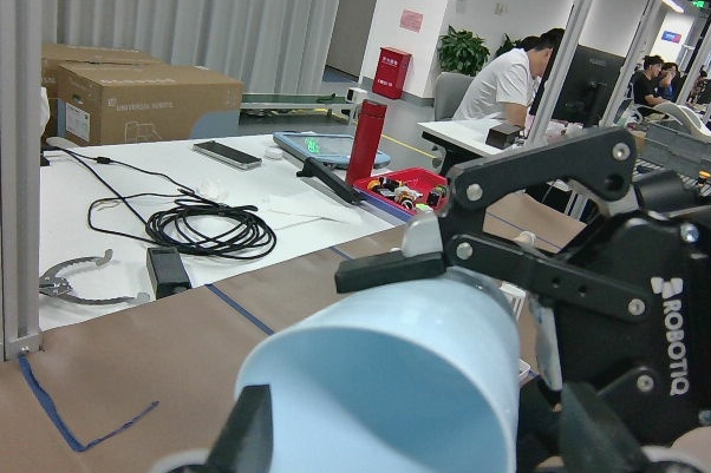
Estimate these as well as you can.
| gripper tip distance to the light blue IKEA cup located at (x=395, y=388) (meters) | 0.013 |
